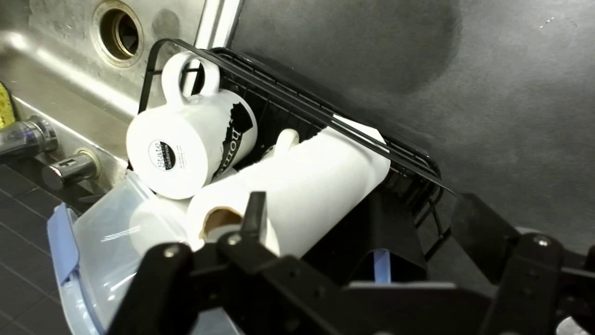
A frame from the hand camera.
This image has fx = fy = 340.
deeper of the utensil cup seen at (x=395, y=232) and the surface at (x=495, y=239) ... The utensil cup seen at (x=395, y=232).
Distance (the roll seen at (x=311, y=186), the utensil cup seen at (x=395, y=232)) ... 109 mm.
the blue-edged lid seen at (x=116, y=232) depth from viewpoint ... 300 mm.
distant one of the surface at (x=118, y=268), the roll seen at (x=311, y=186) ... The surface at (x=118, y=268).
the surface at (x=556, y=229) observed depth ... 370 mm.
